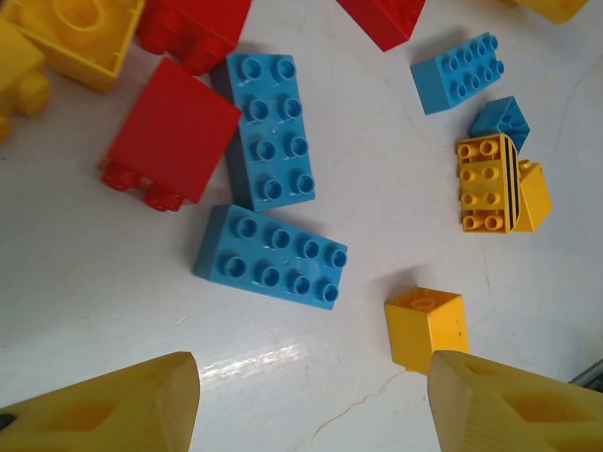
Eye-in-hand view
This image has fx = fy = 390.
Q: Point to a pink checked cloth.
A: I don't see any pink checked cloth in this image.
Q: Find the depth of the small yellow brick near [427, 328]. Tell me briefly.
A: Approximately 20 centimeters.
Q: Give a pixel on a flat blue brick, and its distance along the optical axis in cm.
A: [272, 255], 16 centimeters
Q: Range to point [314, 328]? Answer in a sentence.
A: Its depth is about 20 centimeters.
